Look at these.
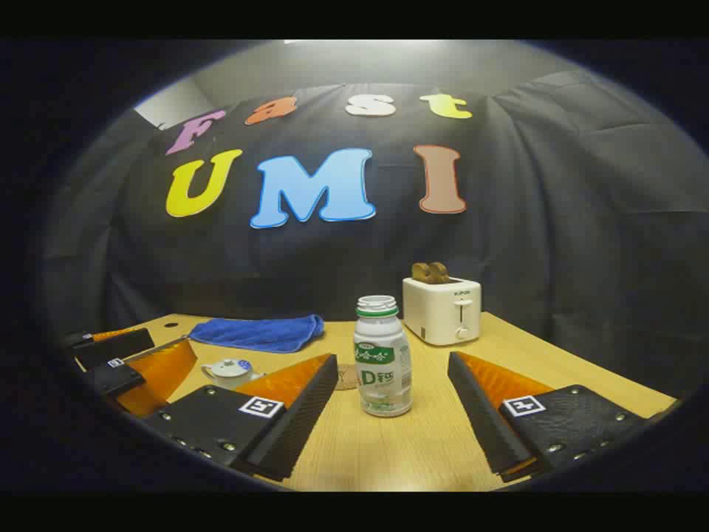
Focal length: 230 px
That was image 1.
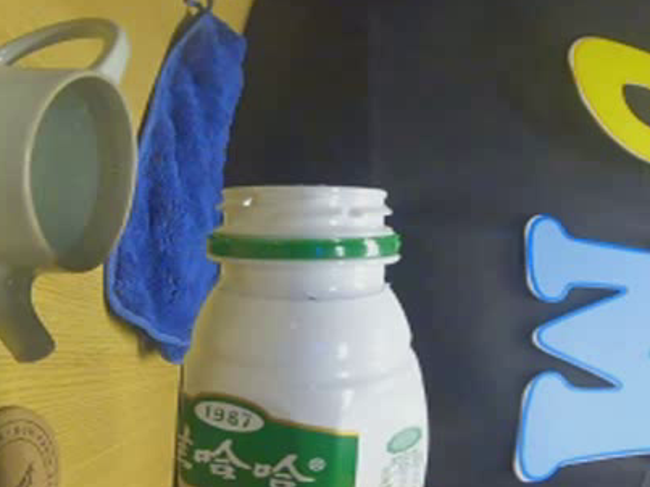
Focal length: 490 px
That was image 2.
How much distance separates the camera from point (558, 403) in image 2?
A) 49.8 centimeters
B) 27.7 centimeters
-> A
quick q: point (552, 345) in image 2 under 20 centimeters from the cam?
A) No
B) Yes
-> A
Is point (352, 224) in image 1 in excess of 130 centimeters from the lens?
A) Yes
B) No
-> B
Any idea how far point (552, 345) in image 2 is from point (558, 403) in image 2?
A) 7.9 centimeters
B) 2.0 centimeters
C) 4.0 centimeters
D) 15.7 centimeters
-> A
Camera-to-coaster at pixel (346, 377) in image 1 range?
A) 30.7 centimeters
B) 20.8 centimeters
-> A
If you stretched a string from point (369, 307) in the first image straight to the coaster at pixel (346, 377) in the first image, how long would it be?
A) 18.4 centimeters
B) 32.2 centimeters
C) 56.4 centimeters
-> A
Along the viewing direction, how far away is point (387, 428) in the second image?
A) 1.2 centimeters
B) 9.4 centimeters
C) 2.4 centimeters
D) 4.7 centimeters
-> B
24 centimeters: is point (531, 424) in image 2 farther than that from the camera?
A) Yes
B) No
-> A
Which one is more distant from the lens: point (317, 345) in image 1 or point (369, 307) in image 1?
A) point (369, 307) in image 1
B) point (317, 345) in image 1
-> B
